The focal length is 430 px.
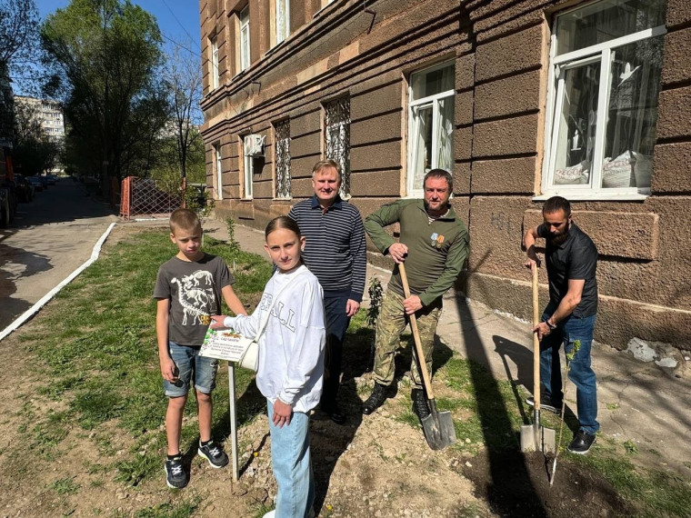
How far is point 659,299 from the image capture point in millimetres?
4207

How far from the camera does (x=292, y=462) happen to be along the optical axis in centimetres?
196

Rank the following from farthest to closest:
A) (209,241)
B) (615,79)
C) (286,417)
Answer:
(209,241), (615,79), (286,417)

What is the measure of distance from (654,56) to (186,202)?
1145cm

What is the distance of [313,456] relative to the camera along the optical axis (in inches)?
112

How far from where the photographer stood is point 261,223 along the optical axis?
13312mm

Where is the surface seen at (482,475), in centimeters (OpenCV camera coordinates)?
(85, 134, 265)

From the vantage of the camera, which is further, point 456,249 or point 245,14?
point 245,14

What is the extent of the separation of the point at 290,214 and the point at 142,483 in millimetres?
2014

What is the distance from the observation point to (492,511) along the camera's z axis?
7.79 ft

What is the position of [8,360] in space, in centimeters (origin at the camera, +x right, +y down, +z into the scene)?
(-343, 103, 434)

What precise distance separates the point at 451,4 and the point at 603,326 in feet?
15.9

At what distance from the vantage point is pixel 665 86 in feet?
13.5

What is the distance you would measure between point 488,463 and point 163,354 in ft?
6.99

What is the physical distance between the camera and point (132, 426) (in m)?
3.17

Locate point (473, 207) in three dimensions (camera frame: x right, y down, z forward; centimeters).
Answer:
(179, -72, 600)

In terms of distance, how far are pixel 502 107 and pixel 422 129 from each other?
202cm

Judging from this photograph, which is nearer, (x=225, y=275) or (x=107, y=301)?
(x=225, y=275)

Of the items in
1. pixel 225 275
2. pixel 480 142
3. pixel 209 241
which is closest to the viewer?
pixel 225 275

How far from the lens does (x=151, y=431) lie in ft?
10.3

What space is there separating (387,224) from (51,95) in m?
36.6

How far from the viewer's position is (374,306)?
4363 millimetres

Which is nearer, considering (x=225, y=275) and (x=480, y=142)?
(x=225, y=275)
